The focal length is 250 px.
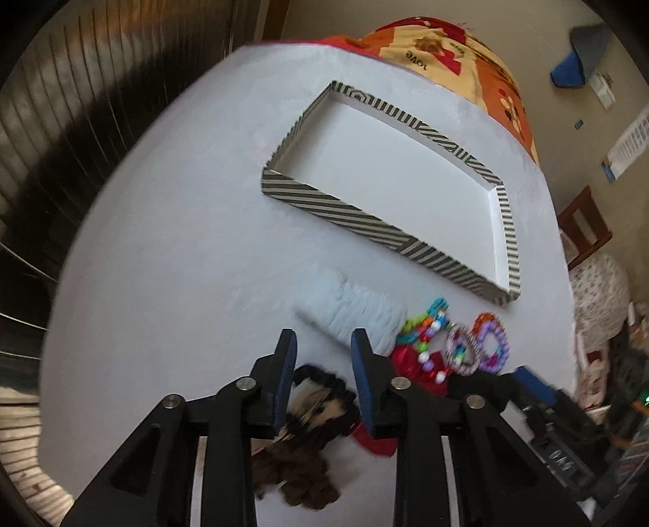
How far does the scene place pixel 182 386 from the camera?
0.155 metres

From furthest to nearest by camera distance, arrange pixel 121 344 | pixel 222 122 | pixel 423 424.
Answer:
pixel 222 122, pixel 121 344, pixel 423 424

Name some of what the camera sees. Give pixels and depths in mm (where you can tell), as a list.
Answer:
- white desk (170,251): 185 mm
- patterned cloth (466,53)
- purple bead bracelet (501,345)
- striped tray (365,225): 225 mm

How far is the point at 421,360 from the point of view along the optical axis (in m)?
0.195

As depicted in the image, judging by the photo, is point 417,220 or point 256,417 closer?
point 256,417

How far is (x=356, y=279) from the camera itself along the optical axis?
0.227 metres

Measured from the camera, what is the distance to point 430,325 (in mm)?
218

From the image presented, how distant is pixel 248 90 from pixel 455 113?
36.3cm

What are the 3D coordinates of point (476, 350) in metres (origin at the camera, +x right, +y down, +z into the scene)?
(0.164, 0.085, 0.223)

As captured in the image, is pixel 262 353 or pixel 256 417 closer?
pixel 256 417

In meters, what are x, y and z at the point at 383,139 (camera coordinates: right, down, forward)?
(0.083, -0.188, 0.313)

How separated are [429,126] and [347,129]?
0.134 metres

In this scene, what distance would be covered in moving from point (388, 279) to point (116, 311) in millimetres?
252

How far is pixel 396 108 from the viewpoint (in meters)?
0.304

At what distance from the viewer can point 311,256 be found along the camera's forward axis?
222 mm

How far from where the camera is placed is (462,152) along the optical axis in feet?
1.068

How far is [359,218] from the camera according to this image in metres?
0.219

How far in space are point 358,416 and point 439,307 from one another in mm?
135
